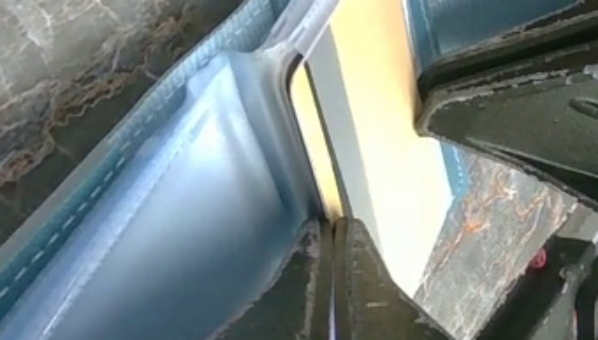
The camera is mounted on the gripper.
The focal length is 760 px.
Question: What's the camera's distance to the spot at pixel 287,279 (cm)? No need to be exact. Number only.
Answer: 11

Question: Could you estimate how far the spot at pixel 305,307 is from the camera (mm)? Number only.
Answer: 99

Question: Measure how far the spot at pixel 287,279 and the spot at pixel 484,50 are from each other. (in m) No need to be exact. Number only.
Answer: 0.09

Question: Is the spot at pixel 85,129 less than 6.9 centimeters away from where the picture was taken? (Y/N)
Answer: N.

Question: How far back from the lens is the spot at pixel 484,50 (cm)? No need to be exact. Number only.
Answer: 17

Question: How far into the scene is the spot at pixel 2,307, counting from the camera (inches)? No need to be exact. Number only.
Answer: 4

